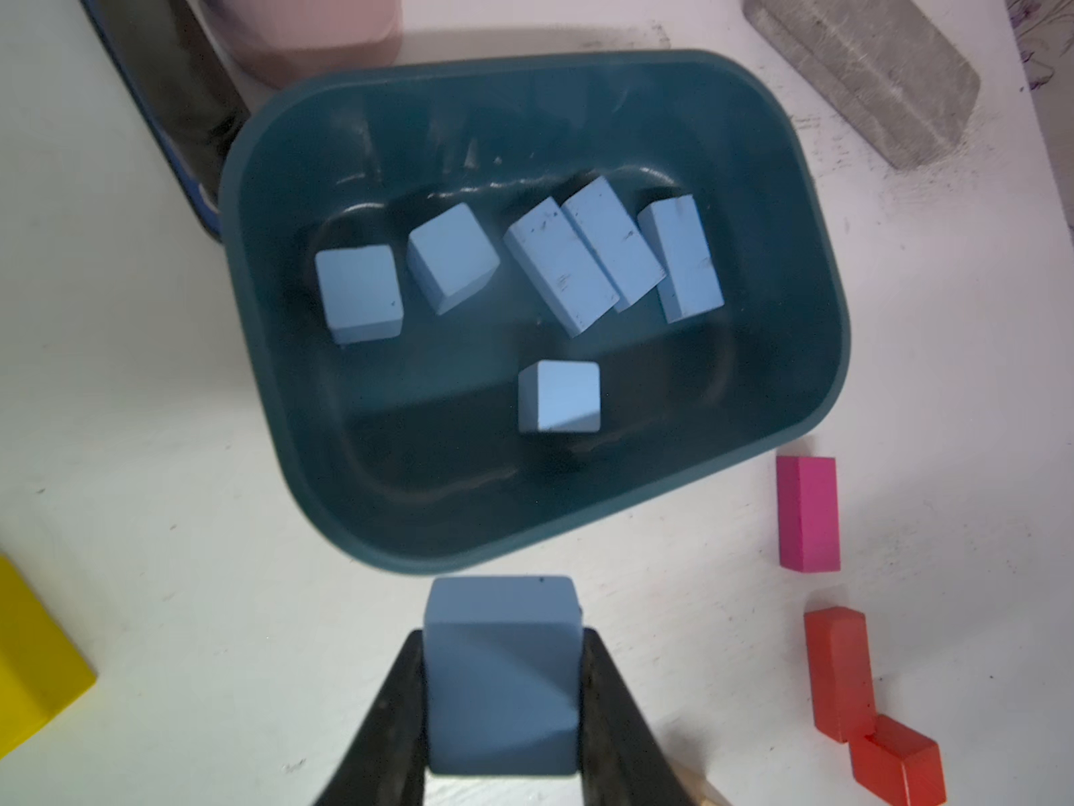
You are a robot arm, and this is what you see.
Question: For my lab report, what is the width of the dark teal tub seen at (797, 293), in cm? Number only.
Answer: 16.6

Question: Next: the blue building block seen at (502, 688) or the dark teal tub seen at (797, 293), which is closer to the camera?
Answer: blue building block

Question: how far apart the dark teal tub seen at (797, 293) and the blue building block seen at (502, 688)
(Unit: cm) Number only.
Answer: 22.6

